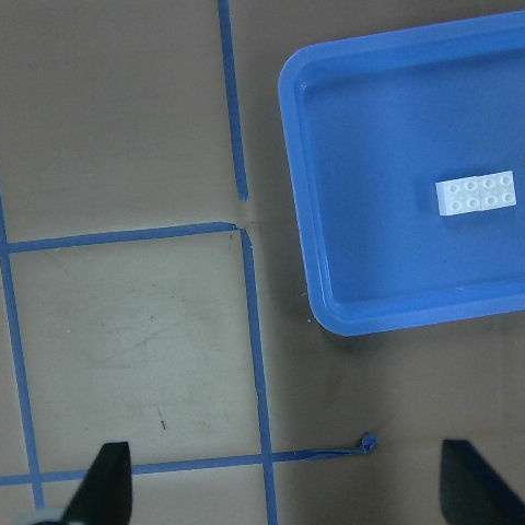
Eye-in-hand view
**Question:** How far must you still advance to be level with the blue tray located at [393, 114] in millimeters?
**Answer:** 343 millimetres more.

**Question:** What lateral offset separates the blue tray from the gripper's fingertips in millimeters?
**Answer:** 126 millimetres to the right to line up with the blue tray.

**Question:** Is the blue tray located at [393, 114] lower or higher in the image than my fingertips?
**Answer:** The blue tray located at [393, 114] is higher in the image.

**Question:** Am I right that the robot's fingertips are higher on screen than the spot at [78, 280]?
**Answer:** No.

